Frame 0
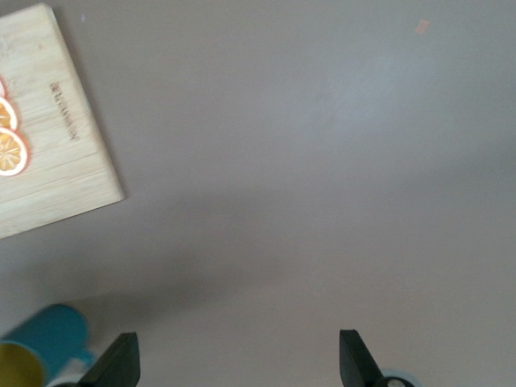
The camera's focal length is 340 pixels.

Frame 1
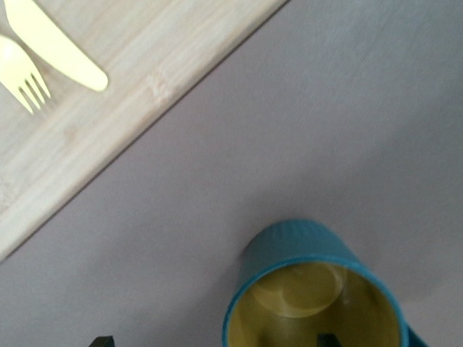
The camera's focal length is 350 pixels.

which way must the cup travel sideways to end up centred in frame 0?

Right

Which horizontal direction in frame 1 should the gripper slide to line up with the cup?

Right

